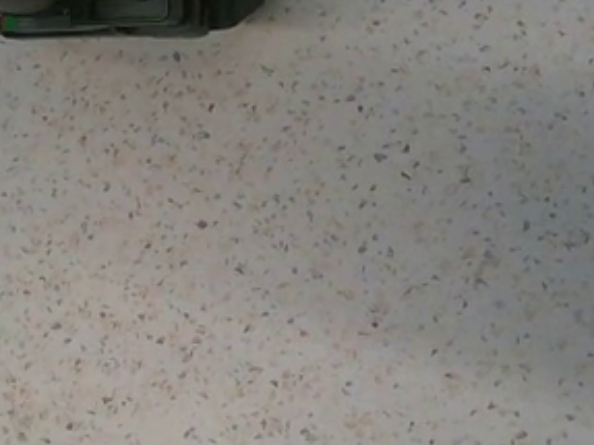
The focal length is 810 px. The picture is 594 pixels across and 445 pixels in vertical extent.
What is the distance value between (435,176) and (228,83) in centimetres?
9.2

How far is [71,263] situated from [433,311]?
0.143m

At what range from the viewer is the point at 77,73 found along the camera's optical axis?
34.5 cm

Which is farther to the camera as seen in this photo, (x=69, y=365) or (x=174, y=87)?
(x=174, y=87)

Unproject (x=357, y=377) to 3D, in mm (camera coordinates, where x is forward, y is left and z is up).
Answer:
(276, -20, -53)

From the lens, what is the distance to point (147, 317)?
0.303m

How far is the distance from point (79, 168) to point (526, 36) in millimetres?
180

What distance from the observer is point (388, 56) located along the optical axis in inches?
12.17

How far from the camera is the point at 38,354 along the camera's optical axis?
12.22 inches

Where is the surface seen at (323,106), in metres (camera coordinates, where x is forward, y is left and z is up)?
(0.310, -0.010, 0.044)

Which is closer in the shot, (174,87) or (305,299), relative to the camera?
(305,299)

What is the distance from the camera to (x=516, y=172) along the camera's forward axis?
0.930 ft

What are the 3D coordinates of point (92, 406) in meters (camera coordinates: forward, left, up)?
(0.298, 0.077, -0.069)

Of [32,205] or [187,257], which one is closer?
[187,257]

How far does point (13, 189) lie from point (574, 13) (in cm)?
22.9

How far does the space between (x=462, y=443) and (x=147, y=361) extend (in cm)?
11.6

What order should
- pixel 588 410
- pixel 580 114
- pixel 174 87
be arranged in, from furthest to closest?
pixel 174 87 > pixel 580 114 > pixel 588 410

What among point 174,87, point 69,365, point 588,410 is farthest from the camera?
point 174,87

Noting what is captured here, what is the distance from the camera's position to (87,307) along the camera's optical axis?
1.020 ft

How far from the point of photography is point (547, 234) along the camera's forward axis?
10.80 inches

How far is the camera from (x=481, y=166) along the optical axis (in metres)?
0.287

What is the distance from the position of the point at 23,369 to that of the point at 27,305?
26mm

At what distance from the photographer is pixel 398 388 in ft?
0.891
